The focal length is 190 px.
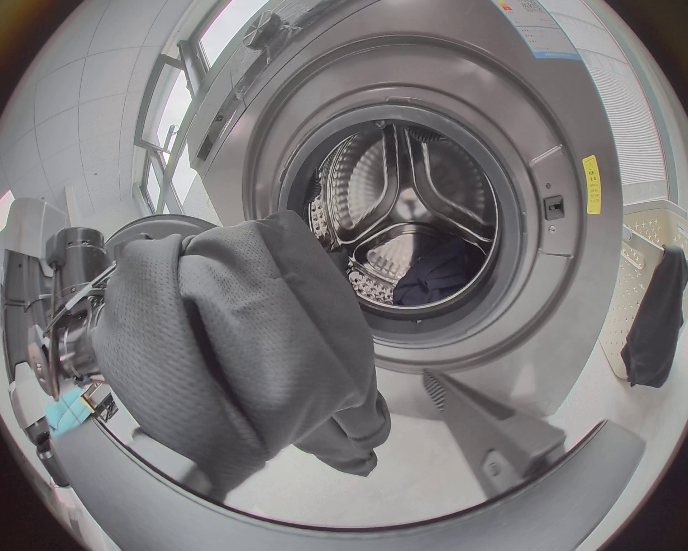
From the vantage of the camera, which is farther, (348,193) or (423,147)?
(348,193)

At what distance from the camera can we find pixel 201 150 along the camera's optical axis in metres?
0.248

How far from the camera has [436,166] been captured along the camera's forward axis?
0.364m

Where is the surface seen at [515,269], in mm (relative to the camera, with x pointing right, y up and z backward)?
(179, 7, -152)

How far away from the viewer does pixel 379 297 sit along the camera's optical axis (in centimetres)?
52.6

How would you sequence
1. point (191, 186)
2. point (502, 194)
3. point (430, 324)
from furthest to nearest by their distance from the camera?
1. point (191, 186)
2. point (430, 324)
3. point (502, 194)

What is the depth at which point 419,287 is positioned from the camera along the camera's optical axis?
404 millimetres

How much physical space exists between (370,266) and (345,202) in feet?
0.685

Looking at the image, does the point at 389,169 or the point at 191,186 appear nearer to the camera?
the point at 389,169

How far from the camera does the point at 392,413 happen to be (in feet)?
1.387

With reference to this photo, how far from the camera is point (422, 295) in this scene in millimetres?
398

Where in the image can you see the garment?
[237, 338]

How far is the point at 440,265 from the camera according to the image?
356mm

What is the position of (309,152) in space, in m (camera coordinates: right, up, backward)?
(-0.041, 0.142, -0.190)

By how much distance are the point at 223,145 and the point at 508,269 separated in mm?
427

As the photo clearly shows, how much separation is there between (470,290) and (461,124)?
222mm

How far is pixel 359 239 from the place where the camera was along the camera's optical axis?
0.553m

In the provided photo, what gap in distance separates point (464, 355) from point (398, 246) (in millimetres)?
338
